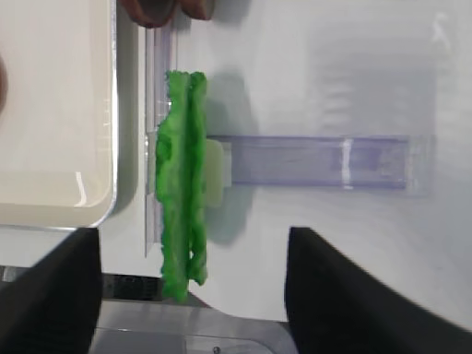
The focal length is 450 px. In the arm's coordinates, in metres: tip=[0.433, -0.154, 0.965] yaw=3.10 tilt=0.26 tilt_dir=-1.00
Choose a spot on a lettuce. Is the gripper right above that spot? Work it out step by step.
Lettuce: at (182, 180)
Spot straight below the gripper: (229, 168)
Offset right in the image ≈ -0.015 m
Offset up in the image ≈ 0.005 m (measured parallel to the ground, though from here the point appears below the landing spot)
Image right, in the arm's axes = (cos(yaw), sin(yaw)) = (cos(3.10), sin(3.10)) = (-0.999, 0.042)
Image up, in the arm's axes = (-sin(yaw), cos(yaw)) = (-0.042, -0.999)
Move = offset right × image right + offset up × image up = -0.015 × (-0.999, 0.042) + 0.005 × (-0.042, -0.999) = (0.015, -0.006) m
Goal = tip + move = (0.433, -0.154) + (0.015, -0.006) = (0.448, -0.160) m
Distance to move = √(0.015² + (-0.006)²) = 0.016 m
Lined up (within 0.02 m)? 0.016 < 0.02, so yes
